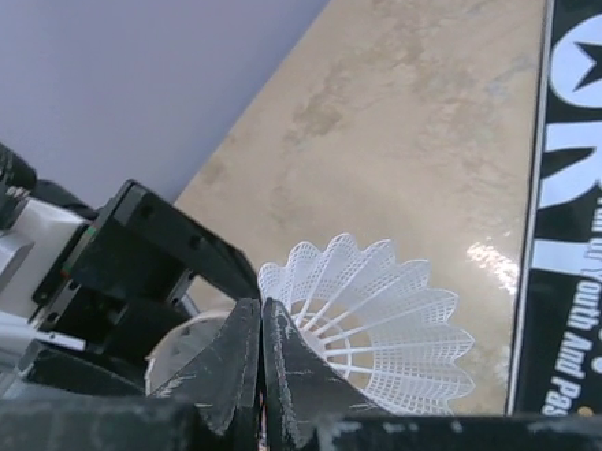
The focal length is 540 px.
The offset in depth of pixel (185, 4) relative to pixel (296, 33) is -4.5 inches.
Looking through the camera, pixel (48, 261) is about 10.5 inches away.
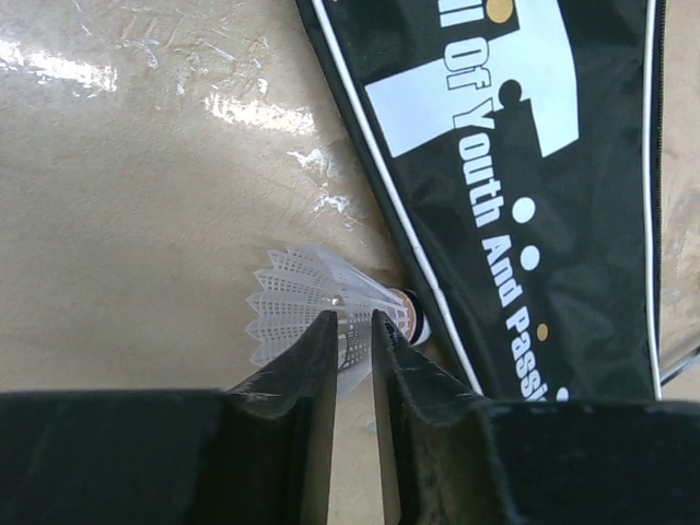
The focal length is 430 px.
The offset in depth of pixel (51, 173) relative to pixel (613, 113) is -2.2 inches.
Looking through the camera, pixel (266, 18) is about 6.4 inches away.
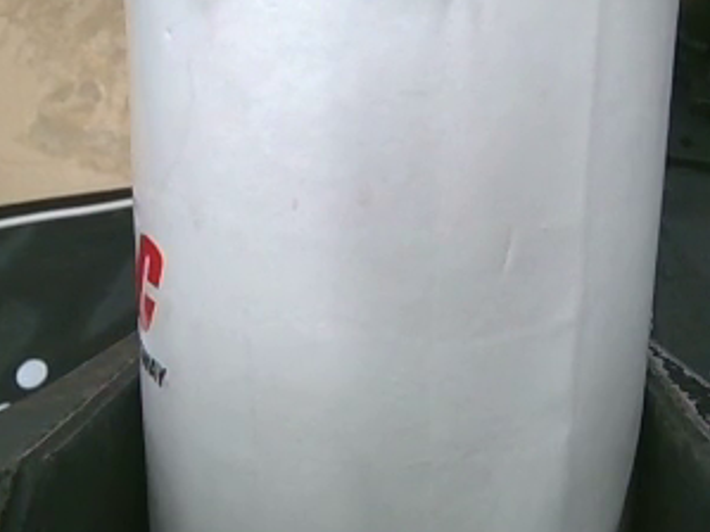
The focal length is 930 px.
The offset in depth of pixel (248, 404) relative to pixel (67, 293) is -12.3 inches.
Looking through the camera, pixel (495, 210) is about 3.2 inches away.
